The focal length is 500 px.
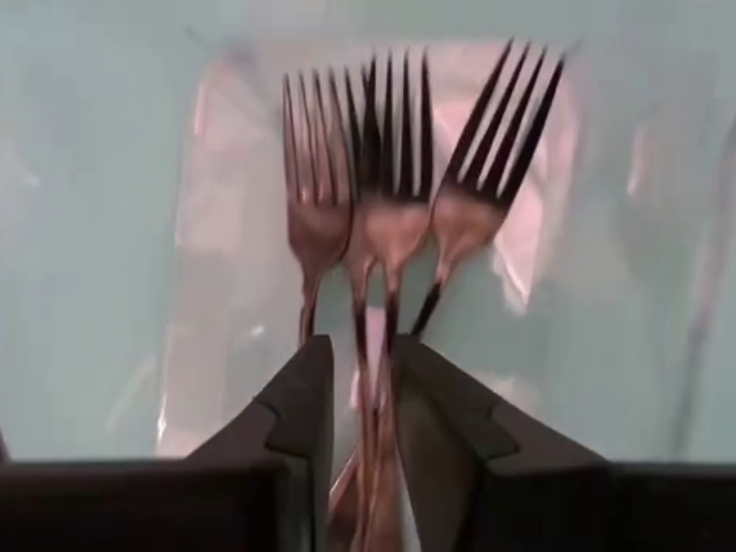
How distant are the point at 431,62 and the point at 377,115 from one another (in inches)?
1.09

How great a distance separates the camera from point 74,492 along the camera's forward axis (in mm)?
33

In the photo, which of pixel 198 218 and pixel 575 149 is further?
pixel 198 218

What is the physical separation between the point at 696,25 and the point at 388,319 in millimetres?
143

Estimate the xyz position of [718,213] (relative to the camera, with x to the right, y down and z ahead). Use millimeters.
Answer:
(116, -21, 177)

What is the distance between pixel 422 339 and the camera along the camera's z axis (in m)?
0.197

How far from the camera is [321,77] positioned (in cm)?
19.4

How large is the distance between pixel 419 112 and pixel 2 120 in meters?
0.202

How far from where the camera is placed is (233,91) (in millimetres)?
204

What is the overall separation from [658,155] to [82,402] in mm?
262

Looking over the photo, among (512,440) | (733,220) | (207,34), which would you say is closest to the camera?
(512,440)

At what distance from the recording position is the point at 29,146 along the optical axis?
0.224 metres

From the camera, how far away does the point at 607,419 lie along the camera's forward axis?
0.187 m

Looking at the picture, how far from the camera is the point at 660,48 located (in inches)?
6.93

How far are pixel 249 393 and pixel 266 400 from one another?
0.149 m

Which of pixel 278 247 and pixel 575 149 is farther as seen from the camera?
pixel 278 247

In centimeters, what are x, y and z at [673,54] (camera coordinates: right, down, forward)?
(10.2, -7.4, 17.5)

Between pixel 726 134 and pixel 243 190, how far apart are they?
0.174 meters

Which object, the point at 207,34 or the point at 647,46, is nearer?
the point at 647,46

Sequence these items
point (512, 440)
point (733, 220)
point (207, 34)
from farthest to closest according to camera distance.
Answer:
point (207, 34), point (733, 220), point (512, 440)

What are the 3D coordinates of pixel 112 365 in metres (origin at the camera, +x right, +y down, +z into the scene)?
(-0.120, 0.042, 0.222)

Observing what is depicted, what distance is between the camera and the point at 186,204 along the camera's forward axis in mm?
211

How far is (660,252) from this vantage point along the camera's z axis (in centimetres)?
18.0
